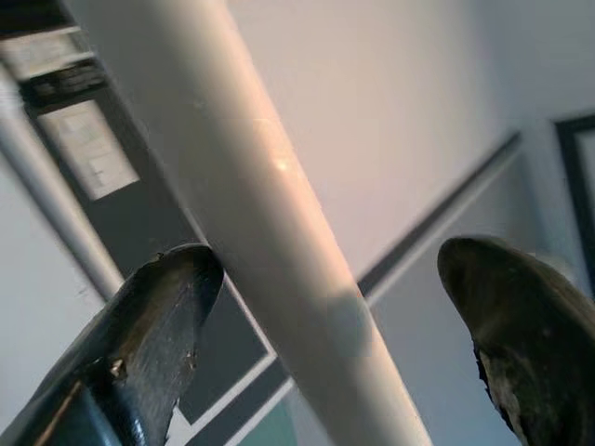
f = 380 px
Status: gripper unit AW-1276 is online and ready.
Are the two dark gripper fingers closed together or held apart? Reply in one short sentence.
The two dark gripper fingers are held apart.
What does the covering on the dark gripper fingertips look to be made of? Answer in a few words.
Shiny black tape or plastic
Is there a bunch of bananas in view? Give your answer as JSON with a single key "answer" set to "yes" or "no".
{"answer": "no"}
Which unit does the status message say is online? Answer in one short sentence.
The status message says unit AW-1276 is online.
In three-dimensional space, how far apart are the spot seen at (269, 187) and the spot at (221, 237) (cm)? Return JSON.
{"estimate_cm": 1.6}
